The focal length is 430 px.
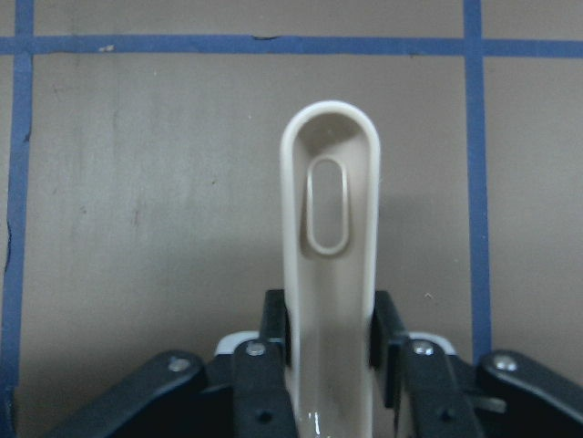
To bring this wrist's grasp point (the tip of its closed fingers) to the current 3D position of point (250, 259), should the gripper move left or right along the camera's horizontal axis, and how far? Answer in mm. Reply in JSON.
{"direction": "left", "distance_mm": 36}

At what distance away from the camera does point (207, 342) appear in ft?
0.706

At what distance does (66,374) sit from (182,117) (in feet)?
0.469

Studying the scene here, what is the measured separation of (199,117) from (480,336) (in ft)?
0.599

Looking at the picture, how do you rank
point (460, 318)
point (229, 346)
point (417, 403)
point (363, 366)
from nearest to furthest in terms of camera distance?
1. point (417, 403)
2. point (229, 346)
3. point (363, 366)
4. point (460, 318)

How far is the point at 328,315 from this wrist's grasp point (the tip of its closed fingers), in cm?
0.3

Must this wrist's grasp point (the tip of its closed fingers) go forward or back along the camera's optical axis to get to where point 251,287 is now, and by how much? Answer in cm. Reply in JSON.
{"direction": "forward", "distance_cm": 5.8}

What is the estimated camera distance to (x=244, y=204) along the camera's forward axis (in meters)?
0.220

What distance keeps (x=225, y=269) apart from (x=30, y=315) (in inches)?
3.99

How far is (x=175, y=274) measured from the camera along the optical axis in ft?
0.714

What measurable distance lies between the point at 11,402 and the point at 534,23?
33.5 centimetres

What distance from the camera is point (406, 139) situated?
0.730 ft

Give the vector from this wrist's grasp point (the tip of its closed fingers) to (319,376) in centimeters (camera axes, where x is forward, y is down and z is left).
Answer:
(0.3, 2.2, 0.4)

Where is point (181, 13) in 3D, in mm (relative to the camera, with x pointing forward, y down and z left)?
(227, -109, 62)

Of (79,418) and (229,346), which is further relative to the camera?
(229,346)

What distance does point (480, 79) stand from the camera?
0.225m

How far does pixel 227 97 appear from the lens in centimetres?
22.4

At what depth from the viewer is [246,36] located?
22.6 cm

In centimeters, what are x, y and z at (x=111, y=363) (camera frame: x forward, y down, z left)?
(21.4, 7.4, 9.4)

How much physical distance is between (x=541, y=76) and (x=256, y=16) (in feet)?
0.508

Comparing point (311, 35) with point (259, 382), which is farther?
point (311, 35)

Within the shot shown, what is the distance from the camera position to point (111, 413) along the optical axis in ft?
0.276

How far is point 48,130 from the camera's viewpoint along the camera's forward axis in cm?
22.2

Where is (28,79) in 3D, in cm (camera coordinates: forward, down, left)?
(22.4, -7.3, 14.3)

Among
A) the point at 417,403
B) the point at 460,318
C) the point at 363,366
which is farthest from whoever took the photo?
the point at 460,318

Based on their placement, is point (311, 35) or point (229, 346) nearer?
point (229, 346)

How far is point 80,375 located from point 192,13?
0.643 feet
